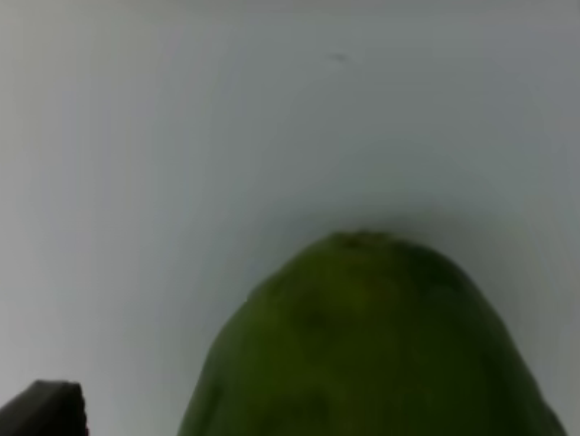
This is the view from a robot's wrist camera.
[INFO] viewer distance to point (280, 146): 15.2 centimetres.
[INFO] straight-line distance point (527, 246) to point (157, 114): 6.8 centimetres.
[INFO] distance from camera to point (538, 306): 14.9 centimetres.
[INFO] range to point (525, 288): 15.0 centimetres.
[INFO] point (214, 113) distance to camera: 15.2 centimetres.
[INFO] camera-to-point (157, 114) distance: 15.2 centimetres.
